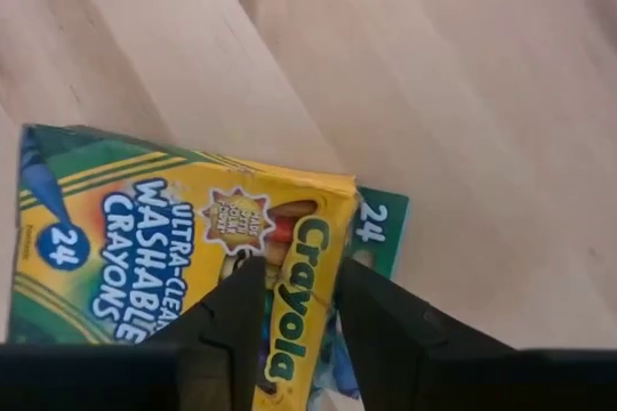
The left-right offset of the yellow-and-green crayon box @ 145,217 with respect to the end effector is 4.7 cm left.
